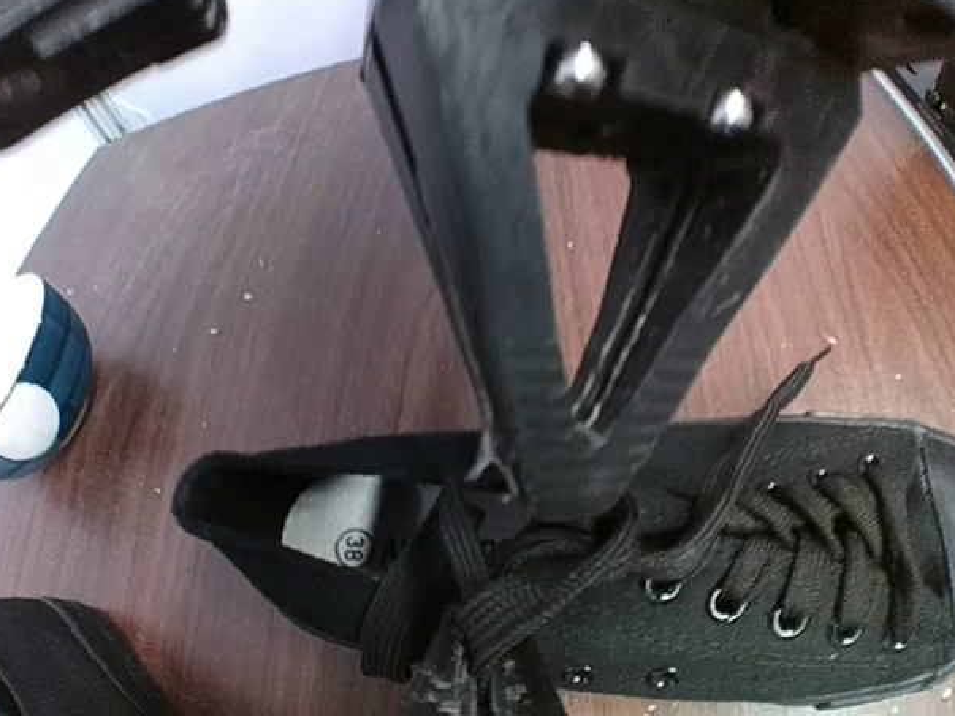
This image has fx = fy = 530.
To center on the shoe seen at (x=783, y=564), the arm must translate right.
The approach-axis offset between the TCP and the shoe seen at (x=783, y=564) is 10 mm.
